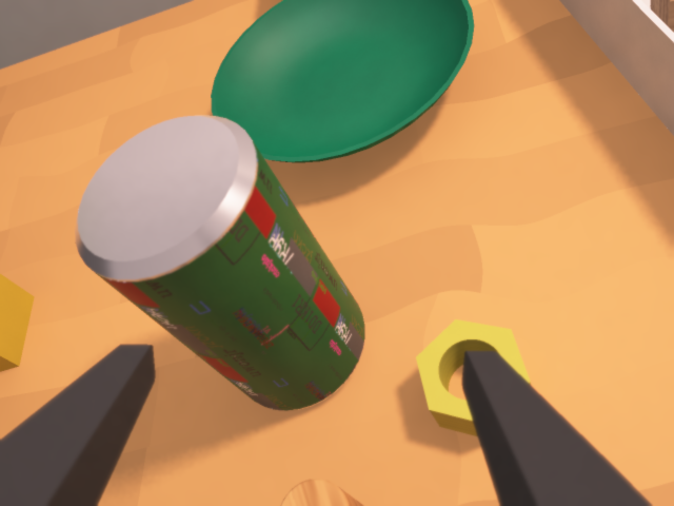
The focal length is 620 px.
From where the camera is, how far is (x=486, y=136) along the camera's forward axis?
32.3 cm

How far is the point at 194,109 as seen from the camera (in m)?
0.423

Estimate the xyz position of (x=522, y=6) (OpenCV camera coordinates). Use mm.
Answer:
(110, -146, 368)

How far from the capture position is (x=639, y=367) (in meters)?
0.236

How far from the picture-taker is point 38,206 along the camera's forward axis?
423 mm

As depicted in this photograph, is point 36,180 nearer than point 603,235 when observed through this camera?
No

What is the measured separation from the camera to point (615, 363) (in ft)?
0.785

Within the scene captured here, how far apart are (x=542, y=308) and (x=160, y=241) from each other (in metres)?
0.162

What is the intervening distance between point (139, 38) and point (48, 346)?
273mm

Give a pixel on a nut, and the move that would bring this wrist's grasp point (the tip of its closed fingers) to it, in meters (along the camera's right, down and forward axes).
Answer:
(451, 359), offset (0.053, 0.016, 0.100)

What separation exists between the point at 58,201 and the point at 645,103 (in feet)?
1.175

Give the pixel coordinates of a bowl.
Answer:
(339, 73)

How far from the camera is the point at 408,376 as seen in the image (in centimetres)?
26.5

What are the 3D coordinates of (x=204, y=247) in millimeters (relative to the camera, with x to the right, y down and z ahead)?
(-38, -2, 179)

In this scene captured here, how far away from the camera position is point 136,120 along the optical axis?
0.439 metres

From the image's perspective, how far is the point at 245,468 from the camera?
0.877 ft

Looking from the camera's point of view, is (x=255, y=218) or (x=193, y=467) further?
(x=193, y=467)

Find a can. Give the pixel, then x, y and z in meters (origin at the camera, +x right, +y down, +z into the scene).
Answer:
[222, 260], at (-0.034, 0.002, 0.186)

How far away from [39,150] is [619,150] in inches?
15.46

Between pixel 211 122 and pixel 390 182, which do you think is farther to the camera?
pixel 390 182
